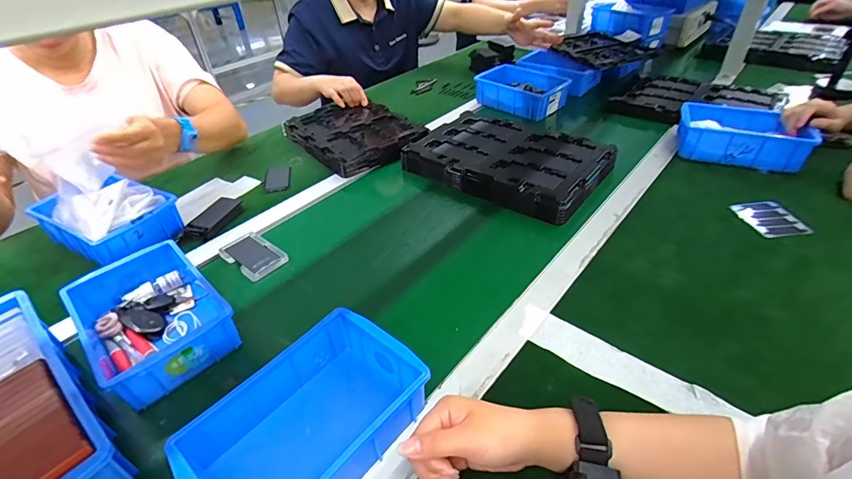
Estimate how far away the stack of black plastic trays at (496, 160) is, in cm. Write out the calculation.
Endpoints: (405, 145), (589, 194)
Actual size ~ 36.1 cm
Size in pixels = sqrt((589 - 405)**2 + (194 - 145)**2) = 190 px
Focal length ~ 420 px
Depth = focal length * actual size / size in pixels = 420 * 36.1 / 190 = 79.8 cm
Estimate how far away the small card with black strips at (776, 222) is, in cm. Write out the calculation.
Endpoints: (729, 206), (813, 232)
Actual size ~ 14.7 cm
Size in pixels = sqrt((813 - 729)**2 + (232 - 206)**2) = 88 px
Depth = focal length * actual size / size in pixels = 420 * 14.7 / 88 = 70.2 cm
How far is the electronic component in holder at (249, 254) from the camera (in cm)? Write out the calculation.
Endpoints: (219, 251), (289, 259)
Actual size ~ 10.5 cm
Size in pixels = sqrt((289 - 219)**2 + (259 - 251)**2) = 70 px
Depth = focal length * actual size / size in pixels = 420 * 10.5 / 70 = 63.0 cm
